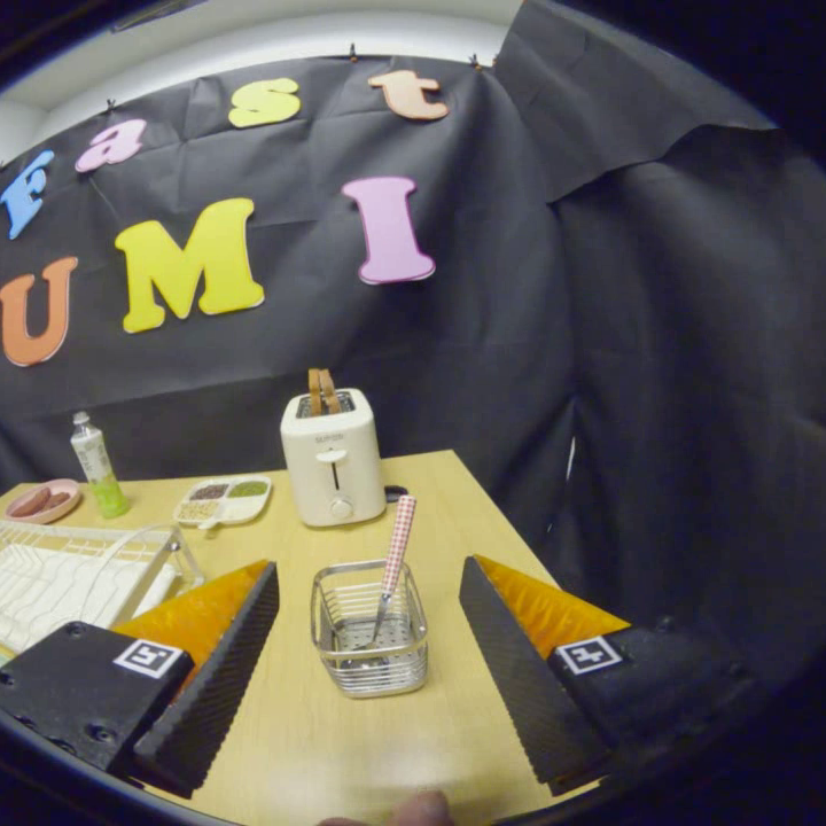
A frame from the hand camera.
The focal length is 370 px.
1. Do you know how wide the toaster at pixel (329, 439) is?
It's about 119mm across.
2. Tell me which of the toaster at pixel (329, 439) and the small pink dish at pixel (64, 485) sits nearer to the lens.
The closer one is the toaster.
